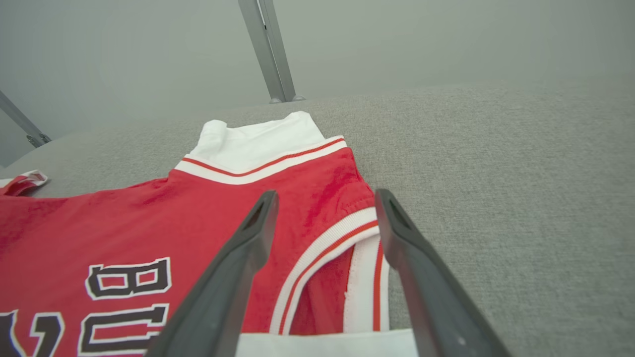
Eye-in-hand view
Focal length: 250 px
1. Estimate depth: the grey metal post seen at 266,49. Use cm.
The grey metal post seen at 266,49 lies at roughly 57.8 cm from the camera.
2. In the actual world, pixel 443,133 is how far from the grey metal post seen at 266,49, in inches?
Measured in 3D, the distance from pixel 443,133 to the grey metal post seen at 266,49 is 19.8 in.
